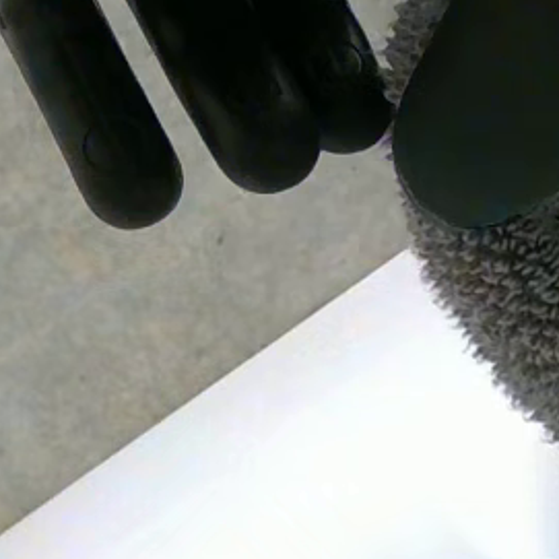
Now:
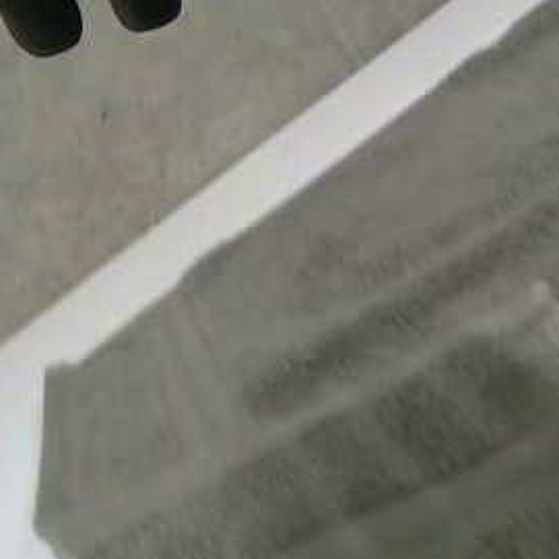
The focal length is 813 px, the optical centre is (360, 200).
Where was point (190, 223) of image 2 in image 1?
[300, 353]
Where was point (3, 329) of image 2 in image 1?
[104, 446]
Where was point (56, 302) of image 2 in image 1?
[159, 422]
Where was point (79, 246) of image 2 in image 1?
[185, 367]
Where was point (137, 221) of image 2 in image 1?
[243, 345]
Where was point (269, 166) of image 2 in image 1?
[381, 299]
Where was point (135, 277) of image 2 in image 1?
[245, 406]
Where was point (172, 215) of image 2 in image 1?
[278, 341]
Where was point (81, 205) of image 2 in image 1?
[191, 326]
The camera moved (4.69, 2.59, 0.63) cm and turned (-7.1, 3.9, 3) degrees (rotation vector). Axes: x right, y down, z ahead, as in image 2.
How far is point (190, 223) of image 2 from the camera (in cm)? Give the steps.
Match in image 1: (300, 353)
Lens distortion: small
With the camera's turn undone = (300, 353) rotated by (7.1, -3.9, -3) degrees = (251, 256)
Shift in x = 251 - 190 = 61 px
Pixels from centre = 251 - 360 = -109 px
Depth = (focal length · move right - pixels from centre · move ahead) / shift = (813 · 4.69 - (-109) · 0.63) / 61 = (3812.97 - (-68.67)) / 61 = 3881.64 / 61 = 63.6 cm
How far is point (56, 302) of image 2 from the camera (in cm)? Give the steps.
Match in image 1: (159, 422)
Lens distortion: small
With the camera's turn undone = (159, 422) rotated by (7.1, -3.9, -3) degrees = (115, 331)
Shift in x = 115 - 56 = 59 px
Pixels from centre = 115 - 360 = -245 px
Depth = (focal length · move right - pixels from centre · move ahead) / shift = (813 · 4.69 - (-245) · 0.63) / 59 = (3812.97 - (-154.35)) / 59 = 3967.32 / 59 = 67.2 cm
